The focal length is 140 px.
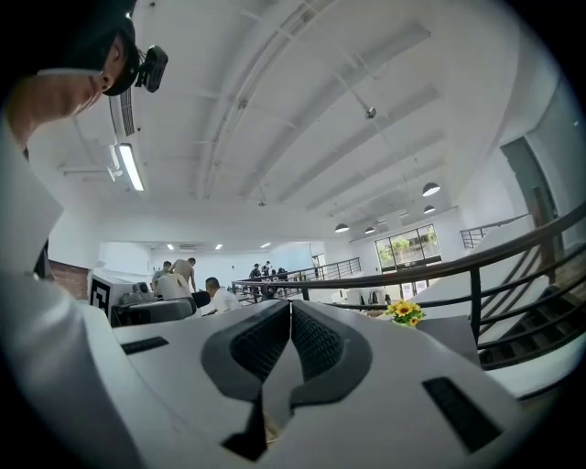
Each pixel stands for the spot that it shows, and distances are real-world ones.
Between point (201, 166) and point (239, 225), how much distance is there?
8.459 feet

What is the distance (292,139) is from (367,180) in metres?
3.643

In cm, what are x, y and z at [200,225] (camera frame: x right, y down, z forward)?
(-304.8, -24.5, 422.9)

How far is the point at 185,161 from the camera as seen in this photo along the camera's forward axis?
260.5cm

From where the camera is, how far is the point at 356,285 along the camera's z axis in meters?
1.059

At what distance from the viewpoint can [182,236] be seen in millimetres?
3929

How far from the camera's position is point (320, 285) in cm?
136.8

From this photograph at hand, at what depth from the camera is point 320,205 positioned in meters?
6.166

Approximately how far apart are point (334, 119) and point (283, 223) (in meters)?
4.119

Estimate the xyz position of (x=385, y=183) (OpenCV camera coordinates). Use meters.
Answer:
(4.058, -2.118, 5.063)

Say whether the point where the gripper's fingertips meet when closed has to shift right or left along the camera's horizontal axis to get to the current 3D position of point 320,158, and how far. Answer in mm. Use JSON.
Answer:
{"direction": "right", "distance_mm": 887}

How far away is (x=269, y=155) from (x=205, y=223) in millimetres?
3104

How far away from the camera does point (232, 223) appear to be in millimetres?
4775

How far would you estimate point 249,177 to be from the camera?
3.944 metres

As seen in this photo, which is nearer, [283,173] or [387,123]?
[387,123]

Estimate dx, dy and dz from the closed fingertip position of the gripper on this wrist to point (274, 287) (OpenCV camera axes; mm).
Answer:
(-216, 693, 1713)

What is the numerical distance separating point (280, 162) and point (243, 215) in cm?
241.8

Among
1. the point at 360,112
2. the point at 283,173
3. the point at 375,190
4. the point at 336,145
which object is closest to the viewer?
the point at 360,112

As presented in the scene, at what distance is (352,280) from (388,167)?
472.8cm

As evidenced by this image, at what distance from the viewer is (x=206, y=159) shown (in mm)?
2526

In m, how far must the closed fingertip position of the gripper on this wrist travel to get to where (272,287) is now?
1.873

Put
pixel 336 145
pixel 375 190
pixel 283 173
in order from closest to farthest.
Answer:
pixel 336 145 < pixel 283 173 < pixel 375 190

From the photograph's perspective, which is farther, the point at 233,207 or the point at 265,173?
the point at 233,207

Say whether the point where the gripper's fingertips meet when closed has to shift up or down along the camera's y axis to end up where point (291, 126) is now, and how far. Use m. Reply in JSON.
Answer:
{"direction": "up", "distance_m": 2.253}

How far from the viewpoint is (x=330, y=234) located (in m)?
6.794

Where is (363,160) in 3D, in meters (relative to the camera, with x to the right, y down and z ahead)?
(2.352, -2.342, 3.874)

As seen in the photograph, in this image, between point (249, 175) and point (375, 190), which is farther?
point (375, 190)
